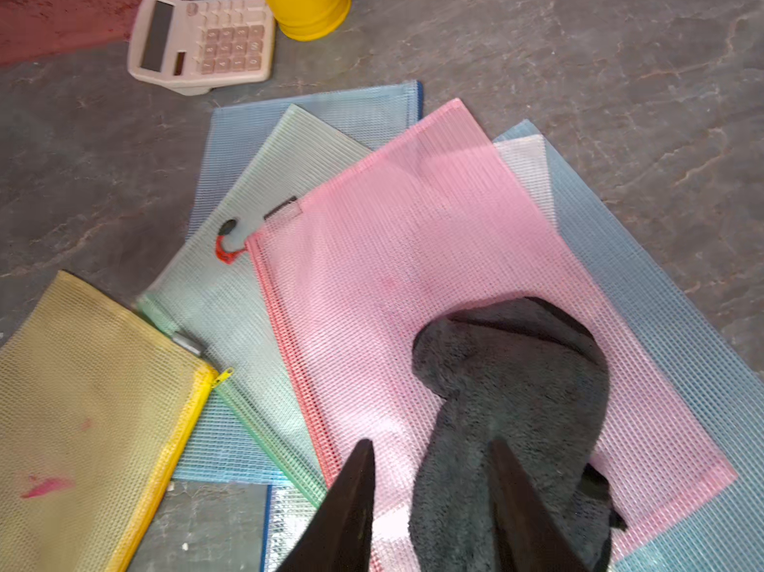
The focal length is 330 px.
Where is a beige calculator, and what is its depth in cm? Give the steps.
Location: (201, 41)
Edge pixels: (128, 43), (273, 46)
Size in pixels = sqrt((273 - 128)**2 + (46 - 43)**2) = 145 px
True size ~ 15.6 cm
Depth = focal length * true size / size in pixels = 330 * 15.6 / 145 = 35.5 cm
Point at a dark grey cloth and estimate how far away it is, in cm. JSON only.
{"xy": [516, 381], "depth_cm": 22.0}
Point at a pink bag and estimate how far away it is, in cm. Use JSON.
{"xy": [423, 239], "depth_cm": 28.9}
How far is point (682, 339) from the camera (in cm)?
23.7
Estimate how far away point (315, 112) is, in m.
0.354
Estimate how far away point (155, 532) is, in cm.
26.3
